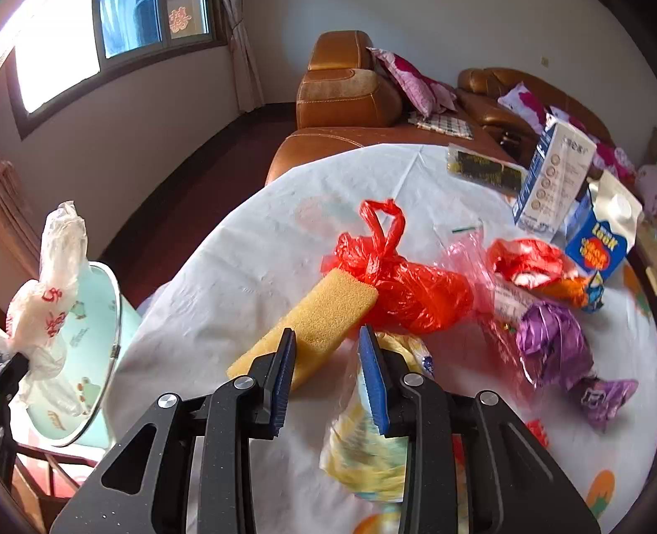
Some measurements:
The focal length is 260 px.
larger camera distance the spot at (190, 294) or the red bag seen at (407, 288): spot at (190, 294)
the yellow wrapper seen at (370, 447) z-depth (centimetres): 9
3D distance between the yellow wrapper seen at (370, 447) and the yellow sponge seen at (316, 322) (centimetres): 7
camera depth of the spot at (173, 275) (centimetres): 100
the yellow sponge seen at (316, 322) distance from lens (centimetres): 12
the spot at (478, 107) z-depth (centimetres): 133
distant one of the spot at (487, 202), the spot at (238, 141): spot at (238, 141)
